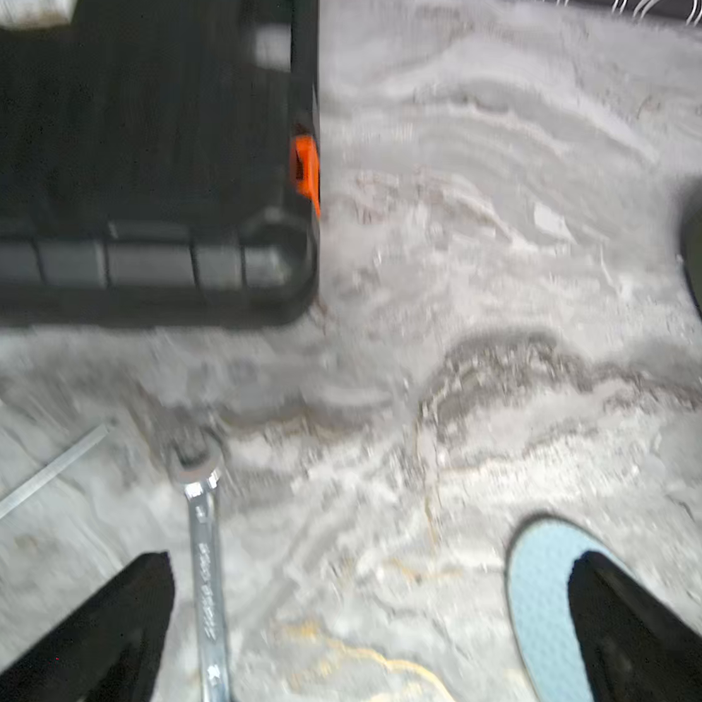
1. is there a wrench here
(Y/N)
Y
